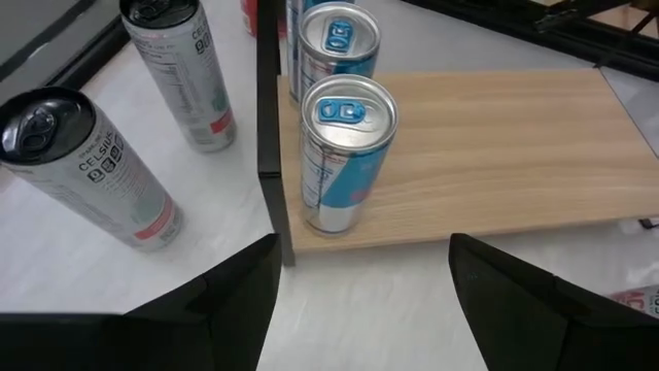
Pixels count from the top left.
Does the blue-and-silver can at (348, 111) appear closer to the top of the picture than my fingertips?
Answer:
Yes.
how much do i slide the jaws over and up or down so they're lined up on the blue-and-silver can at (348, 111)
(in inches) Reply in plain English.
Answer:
Move 0.1 inches left and 1.3 inches up.
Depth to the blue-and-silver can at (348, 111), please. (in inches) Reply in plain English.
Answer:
Looks like 7.0 inches.
